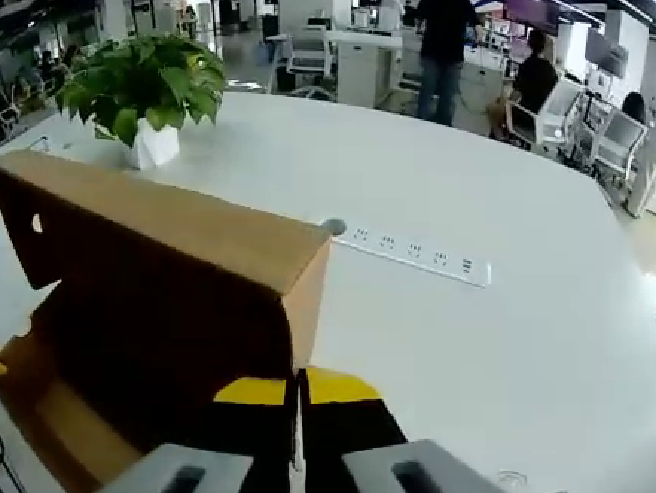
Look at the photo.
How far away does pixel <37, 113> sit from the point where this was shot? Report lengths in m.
~3.080 m
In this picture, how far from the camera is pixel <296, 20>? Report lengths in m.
~4.033 m
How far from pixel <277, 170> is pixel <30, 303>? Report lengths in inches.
~20.6 in
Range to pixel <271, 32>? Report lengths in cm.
~425.5 cm
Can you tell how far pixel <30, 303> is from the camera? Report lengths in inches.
~12.4 in
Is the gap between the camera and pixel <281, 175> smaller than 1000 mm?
Yes
